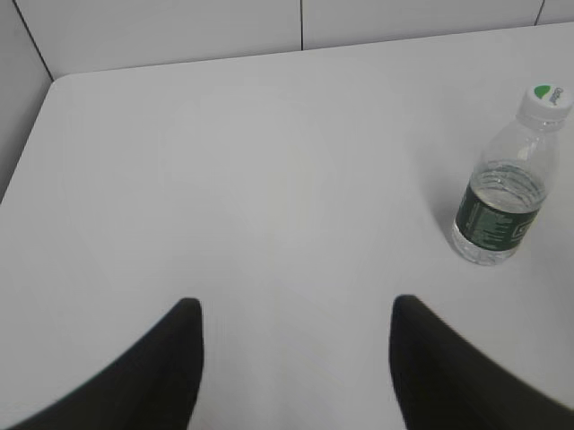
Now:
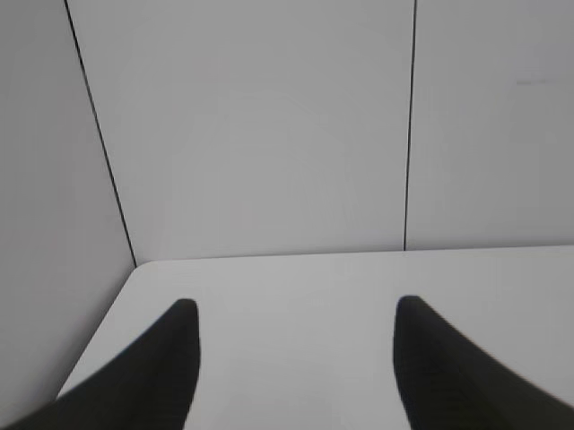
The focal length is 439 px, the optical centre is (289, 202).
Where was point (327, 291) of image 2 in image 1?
[343, 93]
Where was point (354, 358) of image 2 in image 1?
[360, 138]
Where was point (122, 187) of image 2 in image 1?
out of view
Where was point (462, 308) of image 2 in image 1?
[452, 110]
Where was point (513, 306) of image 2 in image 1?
[494, 110]
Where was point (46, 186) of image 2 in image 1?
out of view
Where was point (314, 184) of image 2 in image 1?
out of view
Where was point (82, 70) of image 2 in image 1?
out of view
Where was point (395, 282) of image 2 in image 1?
[401, 89]
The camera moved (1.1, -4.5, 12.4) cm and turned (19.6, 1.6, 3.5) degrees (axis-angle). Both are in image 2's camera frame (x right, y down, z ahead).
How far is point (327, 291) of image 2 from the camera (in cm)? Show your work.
Match in image 1: (343, 93)
Lens distortion: small
Corrected for the turn = (343, 93) rotated by (-19.6, -1.6, -3.5) degrees = (327, 243)
Parallax in y = 243 - 291 = -48 px
Pixels from centre = 243 - 202 = 41 px
Depth = (focal length · move down - pixels from centre · move ahead) / parallax = (439 · (-4.5) - 41 · 12.4) / (-48) = (-1975.5 - 508.4) / (-48) = -2483.9 / (-48) = 51.7 cm
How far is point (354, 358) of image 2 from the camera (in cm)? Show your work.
Match in image 1: (360, 138)
Lens distortion: small
Corrected for the turn = (360, 138) rotated by (-19.6, -1.6, -3.5) degrees = (348, 286)
Parallax in y = 286 - 358 = -72 px
Pixels from centre = 286 - 202 = 84 px
Depth = (focal length · move down - pixels from centre · move ahead) / parallax = (439 · (-4.5) - 84 · 12.4) / (-72) = (-1975.5 - 1041.6) / (-72) = -3017.1 / (-72) = 41.9 cm
